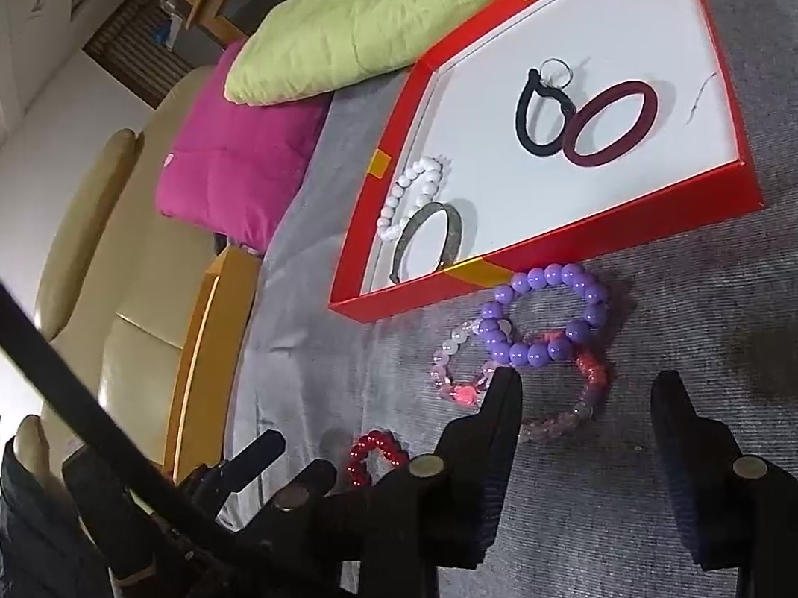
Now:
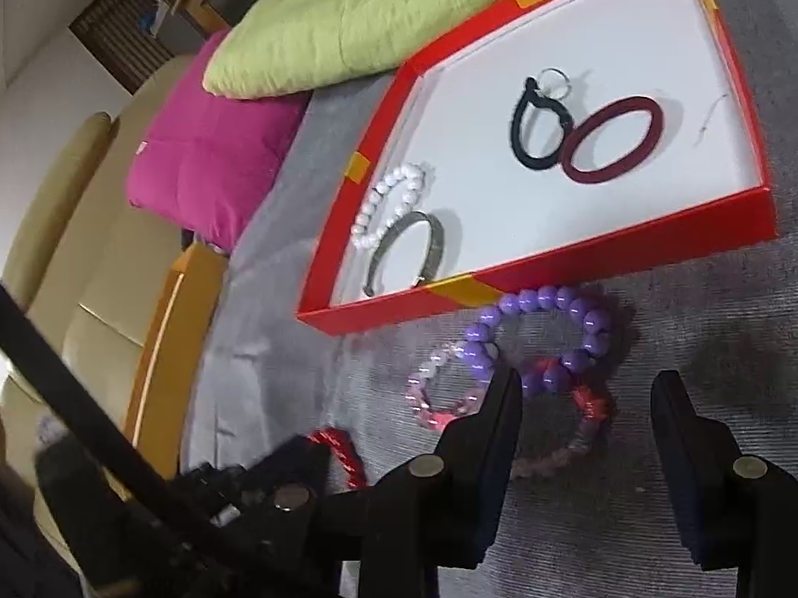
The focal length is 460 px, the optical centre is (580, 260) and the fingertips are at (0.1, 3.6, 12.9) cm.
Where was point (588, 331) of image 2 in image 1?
[589, 303]
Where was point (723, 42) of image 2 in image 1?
[707, 23]
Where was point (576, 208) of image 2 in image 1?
[578, 190]
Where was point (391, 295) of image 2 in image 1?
[413, 281]
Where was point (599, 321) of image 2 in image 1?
[598, 294]
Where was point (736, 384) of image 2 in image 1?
[722, 348]
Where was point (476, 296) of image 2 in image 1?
[491, 277]
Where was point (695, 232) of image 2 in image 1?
[684, 206]
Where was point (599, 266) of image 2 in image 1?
[598, 243]
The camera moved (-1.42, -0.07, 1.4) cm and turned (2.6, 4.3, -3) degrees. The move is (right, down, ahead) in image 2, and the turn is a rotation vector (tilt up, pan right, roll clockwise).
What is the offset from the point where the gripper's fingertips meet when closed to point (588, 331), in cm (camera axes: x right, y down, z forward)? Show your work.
In image 1: (589, 303)
Lens distortion: small
Without the rotation = (589, 303) rotated by (-2.6, -4.3, 3) degrees = (552, 324)
Parallax in x = 552 - 588 = -36 px
Pixels from centre = 552 - 580 = -28 px
Depth = (focal length · move right - pixels from centre · move ahead) / parallax = (460 · (-1.42) - (-28) · 1.4) / (-36) = (-653.2 - (-39.2)) / (-36) = -614 / (-36) = 17.1 cm
Right of the camera = (x - centre x) · depth / focal length = (588 - 580) · 17.1 / 460 = 0.3 cm
Down from the camera = (y - centre y) · depth / focal length = (331 - 260) · 17.1 / 460 = 2.6 cm
From the fingertips = (right, down, depth) - fingertips = (0.3, 2.6, 17.1) - (0.1, 3.6, 12.9) = (0.2, -1.0, 4.2) cm
Would closing now pinch that exact spot? no
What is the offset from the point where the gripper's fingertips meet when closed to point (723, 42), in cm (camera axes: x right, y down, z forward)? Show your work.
In image 1: (707, 23)
Lens distortion: significant, but it mostly cancels in the depth
Without the rotation = (707, 23) rotated by (-2.6, -4.3, 3) degrees = (679, 59)
Parallax in x = 679 - 723 = -44 px
Pixels from centre = 679 - 580 = 99 px
Depth = (focal length · move right - pixels from centre · move ahead) / parallax = (460 · (-1.42) - 99 · 1.4) / (-44) = (-653.2 - 138.6) / (-44) = -791.8 / (-44) = 18.0 cm
Right of the camera ≈ 6.3 cm
Down from the camera ≈ -9.6 cm
From the fingertips = (right, down, depth) - fingertips = (6.3, -9.6, 18.0) - (0.1, 3.6, 12.9) = (6.2, -13.2, 5.1) cm
Would closing now pinch that exact spot? no
